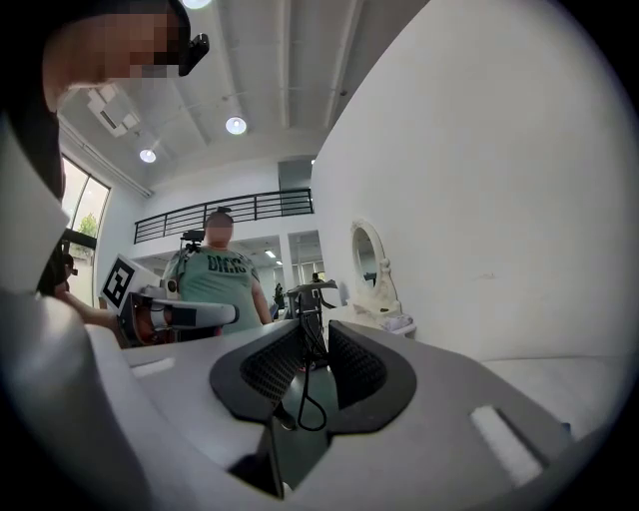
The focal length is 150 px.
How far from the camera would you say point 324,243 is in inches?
122.38

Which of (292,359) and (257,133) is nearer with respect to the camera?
(292,359)

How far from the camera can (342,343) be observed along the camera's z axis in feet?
0.287

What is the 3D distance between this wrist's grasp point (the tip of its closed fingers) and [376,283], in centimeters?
109.7

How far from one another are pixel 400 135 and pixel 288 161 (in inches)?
181.70

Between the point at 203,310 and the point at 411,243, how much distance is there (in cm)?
88.3

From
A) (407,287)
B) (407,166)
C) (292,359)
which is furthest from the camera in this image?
(407,287)

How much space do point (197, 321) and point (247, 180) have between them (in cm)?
490.2

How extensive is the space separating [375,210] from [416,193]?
41.4cm

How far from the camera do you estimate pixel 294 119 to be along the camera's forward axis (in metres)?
3.972

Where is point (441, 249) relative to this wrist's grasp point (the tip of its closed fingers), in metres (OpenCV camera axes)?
(0.546, -0.061, 0.446)

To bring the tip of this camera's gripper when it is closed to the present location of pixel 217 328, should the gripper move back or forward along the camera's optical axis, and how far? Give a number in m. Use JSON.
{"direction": "forward", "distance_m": 0.048}

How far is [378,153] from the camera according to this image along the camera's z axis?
2.857 ft

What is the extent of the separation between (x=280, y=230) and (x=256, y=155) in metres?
2.829

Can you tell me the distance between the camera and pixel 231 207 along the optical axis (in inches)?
149.07

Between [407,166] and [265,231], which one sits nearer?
[407,166]

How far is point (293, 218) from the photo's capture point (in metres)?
3.756

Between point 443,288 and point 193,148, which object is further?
point 193,148

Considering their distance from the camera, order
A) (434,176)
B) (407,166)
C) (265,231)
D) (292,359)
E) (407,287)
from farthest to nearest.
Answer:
(265,231) > (407,287) > (407,166) > (434,176) > (292,359)

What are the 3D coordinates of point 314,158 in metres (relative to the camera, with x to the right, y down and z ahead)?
(-0.155, -3.033, 4.473)

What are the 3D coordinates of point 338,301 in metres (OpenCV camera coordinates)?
(0.262, 0.664, 1.886)

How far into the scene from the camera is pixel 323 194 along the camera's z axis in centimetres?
258.8

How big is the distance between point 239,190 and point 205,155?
7.385 ft

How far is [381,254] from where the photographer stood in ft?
3.383

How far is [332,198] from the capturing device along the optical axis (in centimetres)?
210.2

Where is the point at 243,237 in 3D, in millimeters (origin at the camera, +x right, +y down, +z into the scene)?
(-1902, -347, 3549)

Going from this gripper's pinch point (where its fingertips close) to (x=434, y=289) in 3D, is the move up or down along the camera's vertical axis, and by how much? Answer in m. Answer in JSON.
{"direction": "down", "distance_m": 0.136}
